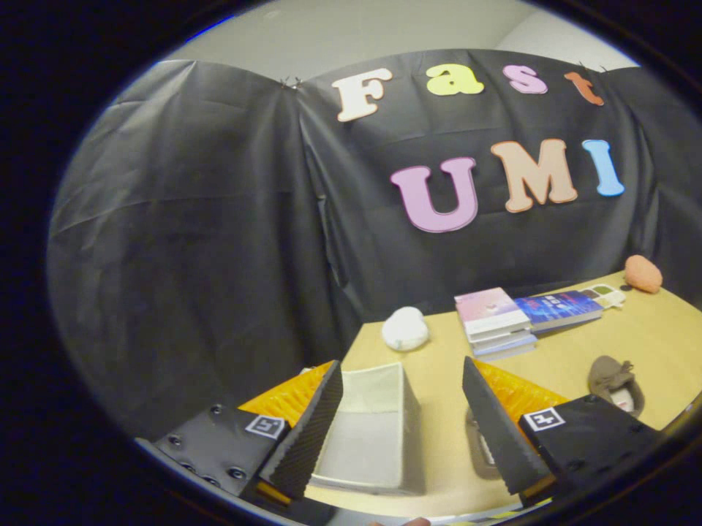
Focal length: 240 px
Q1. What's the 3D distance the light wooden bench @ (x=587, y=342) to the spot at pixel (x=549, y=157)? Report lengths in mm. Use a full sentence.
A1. In the real scene, the light wooden bench @ (x=587, y=342) and the spot at pixel (x=549, y=157) are separated by 839 millimeters, point to point.

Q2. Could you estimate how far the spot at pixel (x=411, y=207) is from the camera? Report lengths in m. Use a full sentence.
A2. Measured from the camera, the spot at pixel (x=411, y=207) is 0.918 meters away.

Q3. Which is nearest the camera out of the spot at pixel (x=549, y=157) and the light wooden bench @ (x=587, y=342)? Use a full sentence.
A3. Weighing the spot at pixel (x=549, y=157) against the light wooden bench @ (x=587, y=342) for camera distance, the nearer is the light wooden bench @ (x=587, y=342).

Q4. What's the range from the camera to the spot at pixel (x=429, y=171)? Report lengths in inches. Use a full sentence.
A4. From the viewpoint of this photo, the spot at pixel (x=429, y=171) is 33.7 inches away.

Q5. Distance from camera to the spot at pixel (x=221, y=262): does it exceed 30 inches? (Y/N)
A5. N

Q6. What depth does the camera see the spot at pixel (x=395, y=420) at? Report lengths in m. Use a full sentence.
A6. The range from the camera to the spot at pixel (x=395, y=420) is 0.357 meters.

